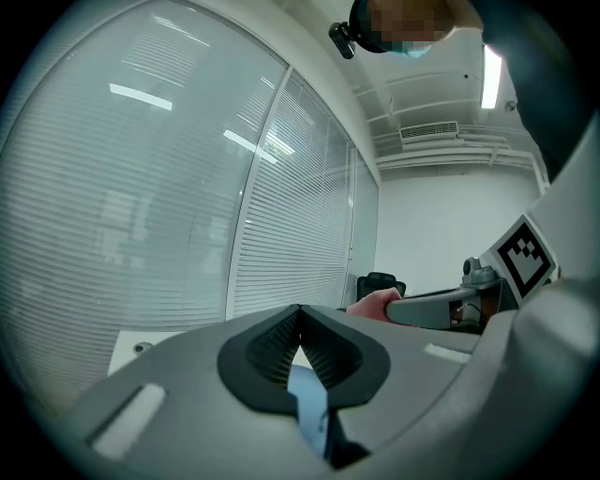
The estimated depth of the spot at (323, 252) from the camera is 999mm.
The camera sees the spot at (373, 185) at a depth of 2021mm.
The estimated depth of the spot at (317, 143) from the camera is 925mm.
The z-distance from the camera to the spot at (265, 282) is 638mm.
The distance between the lens and the spot at (353, 181) is 1399mm.
Measured from the camera, the spot at (247, 135) is 529mm away.
The spot at (202, 269) sits 439mm from the camera.
